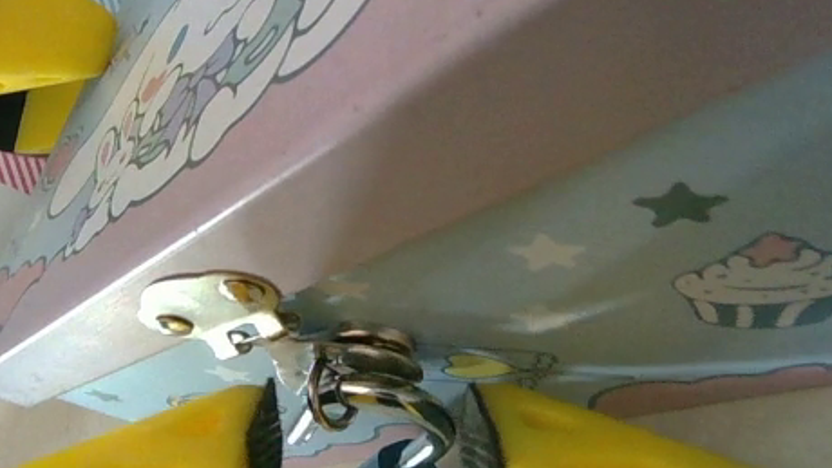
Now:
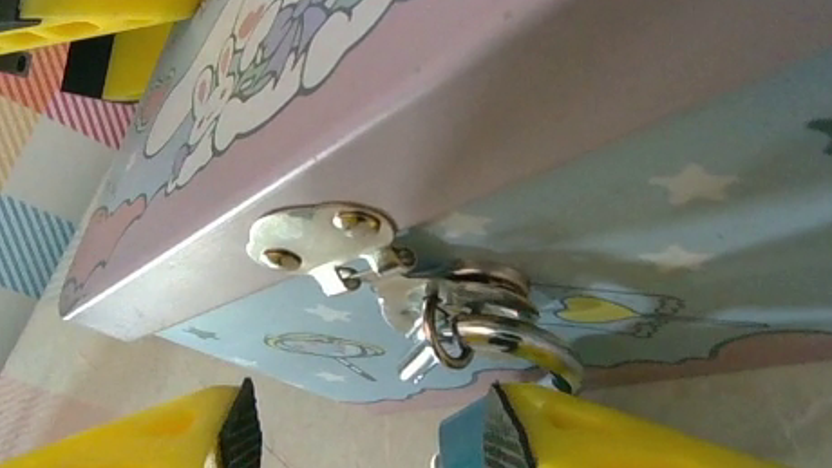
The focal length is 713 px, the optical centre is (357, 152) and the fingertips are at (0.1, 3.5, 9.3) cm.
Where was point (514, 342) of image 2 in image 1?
[394, 400]
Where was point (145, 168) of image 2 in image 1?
[48, 229]
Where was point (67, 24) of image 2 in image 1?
out of view
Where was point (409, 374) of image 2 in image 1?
[295, 438]
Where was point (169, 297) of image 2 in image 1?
[66, 362]
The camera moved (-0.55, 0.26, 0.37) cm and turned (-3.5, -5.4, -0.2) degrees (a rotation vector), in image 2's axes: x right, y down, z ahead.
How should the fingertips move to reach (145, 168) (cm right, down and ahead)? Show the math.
Same point in image 1: (48, 229)
Lens distortion: small, but the point shifts too little to triangulate reliably
Depth ~ 13.3 cm
Right of the camera = (x - centre x) * depth / focal length = (145 - 357) * 13.3 / 713 = -4.0 cm
Down from the camera = (y - centre y) * depth / focal length = (168 - 152) * 13.3 / 713 = 0.3 cm
From the fingertips = (right, down, depth) - fingertips = (-4.0, 0.3, 13.3) - (0.1, 3.5, 9.3) = (-4.1, -3.2, 4.0) cm
Would the fingertips close on that exact spot? no
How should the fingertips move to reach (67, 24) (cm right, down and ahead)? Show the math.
Same point in image 1: out of view, so can't triangulate
Depth ~ 15.6 cm
Right of the camera = (x - centre x) * depth / focal length = (67 - 357) * 15.6 / 713 = -6.3 cm
Down from the camera = (y - centre y) * depth / focal length = (24 - 152) * 15.6 / 713 = -2.8 cm
From the fingertips = (right, down, depth) - fingertips = (-6.3, -2.8, 15.6) - (0.1, 3.5, 9.3) = (-6.4, -6.3, 6.3) cm
Would the fingertips close on that exact spot? no
